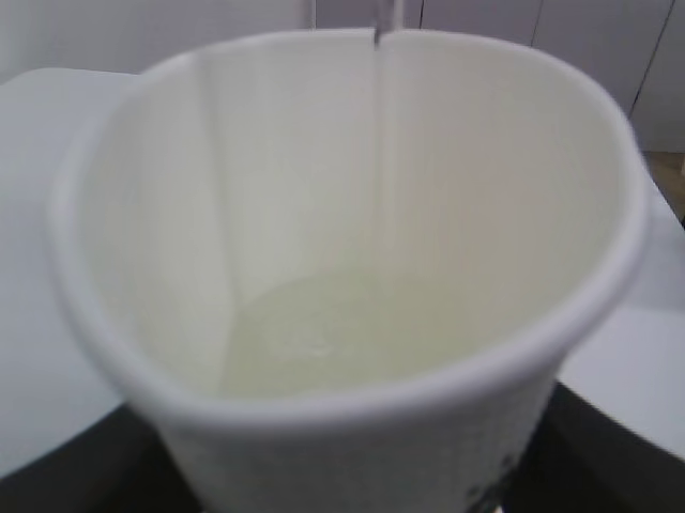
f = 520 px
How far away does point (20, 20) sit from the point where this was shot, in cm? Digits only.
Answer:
49.9
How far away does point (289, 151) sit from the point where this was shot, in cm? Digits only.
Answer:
12.1
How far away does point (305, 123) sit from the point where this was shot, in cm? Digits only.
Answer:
11.8
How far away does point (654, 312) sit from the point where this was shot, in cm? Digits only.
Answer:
27.8
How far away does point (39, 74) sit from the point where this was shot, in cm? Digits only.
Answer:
50.2
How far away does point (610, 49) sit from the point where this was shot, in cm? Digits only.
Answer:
123.3
